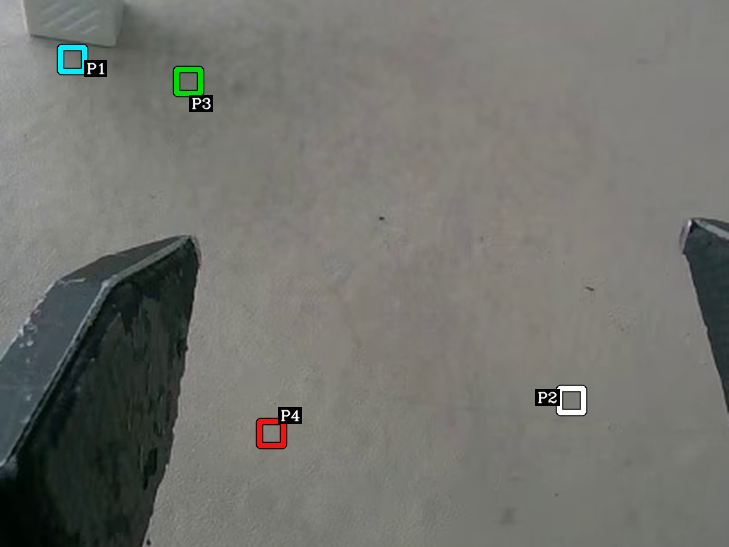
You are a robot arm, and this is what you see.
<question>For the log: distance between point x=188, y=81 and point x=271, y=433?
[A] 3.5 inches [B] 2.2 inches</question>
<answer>[A]</answer>
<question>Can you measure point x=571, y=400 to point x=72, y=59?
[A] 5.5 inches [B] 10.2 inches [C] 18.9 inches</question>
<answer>[A]</answer>
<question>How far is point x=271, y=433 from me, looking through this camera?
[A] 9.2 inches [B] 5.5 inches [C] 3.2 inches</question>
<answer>[B]</answer>
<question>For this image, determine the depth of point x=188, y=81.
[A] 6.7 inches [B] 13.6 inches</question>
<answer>[A]</answer>
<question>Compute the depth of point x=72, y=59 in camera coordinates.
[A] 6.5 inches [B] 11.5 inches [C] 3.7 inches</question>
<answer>[A]</answer>
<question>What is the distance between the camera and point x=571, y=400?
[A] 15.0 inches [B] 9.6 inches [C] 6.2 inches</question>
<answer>[C]</answer>
